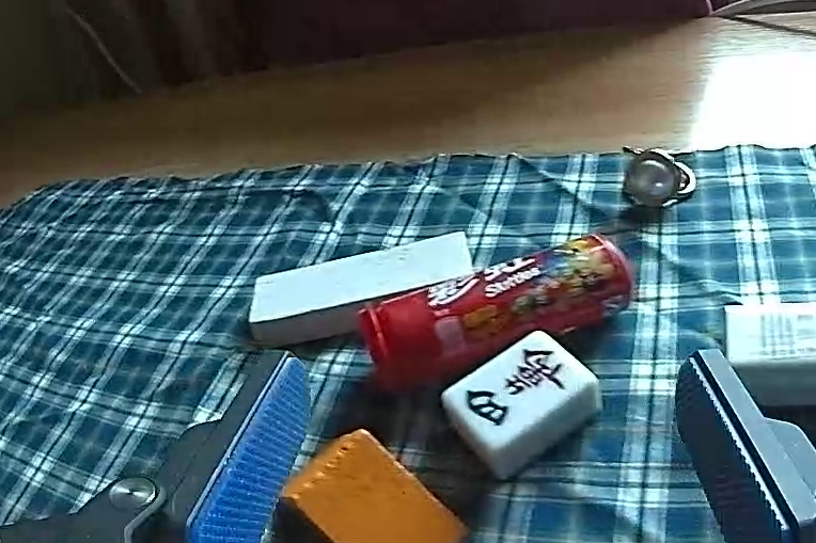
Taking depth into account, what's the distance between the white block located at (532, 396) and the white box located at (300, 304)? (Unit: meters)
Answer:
0.106 m
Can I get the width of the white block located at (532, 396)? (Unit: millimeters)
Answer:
41 mm, roughly.
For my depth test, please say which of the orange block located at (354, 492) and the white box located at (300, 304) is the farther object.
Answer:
The white box is the farther one.
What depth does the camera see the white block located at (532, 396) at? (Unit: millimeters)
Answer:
185 mm, roughly.
